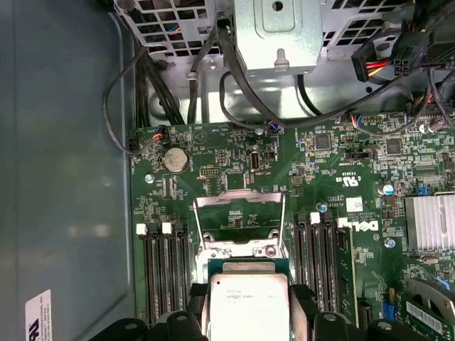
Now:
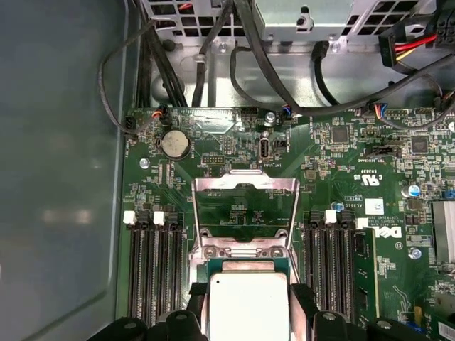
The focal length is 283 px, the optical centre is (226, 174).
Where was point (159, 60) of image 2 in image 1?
[154, 81]
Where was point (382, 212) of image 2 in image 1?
[361, 209]
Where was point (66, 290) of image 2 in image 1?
[97, 298]
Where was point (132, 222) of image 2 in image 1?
[144, 233]
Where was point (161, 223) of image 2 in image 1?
[169, 232]
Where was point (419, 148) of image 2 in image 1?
[392, 150]
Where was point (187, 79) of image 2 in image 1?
[181, 94]
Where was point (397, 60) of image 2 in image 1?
[370, 75]
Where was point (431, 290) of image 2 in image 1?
[404, 273]
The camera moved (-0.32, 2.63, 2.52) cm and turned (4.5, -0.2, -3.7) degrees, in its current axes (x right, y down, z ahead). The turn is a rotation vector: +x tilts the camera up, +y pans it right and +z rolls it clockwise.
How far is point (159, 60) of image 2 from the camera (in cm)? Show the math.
In image 1: (154, 81)
Lens distortion: small
Corrected for the turn = (154, 81) rotated by (-4.5, 0.2, 3.7) degrees = (162, 101)
Disparity in y = 101 - 60 = 41 px
Pixels from centre = 101 - 174 = -73 px
Depth = (focal length * move down - pixels from centre * move ahead) / disparity = (283 * 2.63 - (-73) * 2.52) / 41 = (744.29 - (-183.96)) / 41 = 928.25 / 41 = 22.6 cm
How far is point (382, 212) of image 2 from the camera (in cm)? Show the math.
In image 1: (361, 209)
Lens distortion: small
Corrected for the turn = (361, 209) rotated by (-4.5, 0.2, 3.7) degrees = (361, 241)
Disparity in y = 241 - 212 = 29 px
Pixels from centre = 241 - 174 = 67 px
Depth = (focal length * move down - pixels from centre * move ahead) / disparity = (283 * 2.63 - 67 * 2.52) / 29 = (744.29 - 168.84) / 29 = 575.45 / 29 = 19.8 cm
